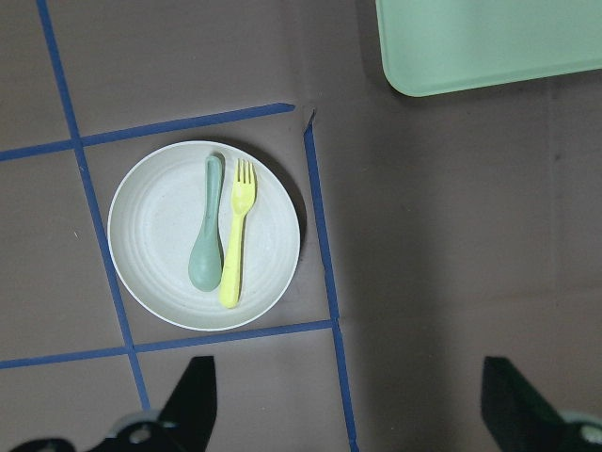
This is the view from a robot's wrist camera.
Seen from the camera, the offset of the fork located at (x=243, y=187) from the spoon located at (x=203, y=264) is 0.05 m to the right, 0.08 m up and 0.02 m back.
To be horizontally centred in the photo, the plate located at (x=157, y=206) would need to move right.
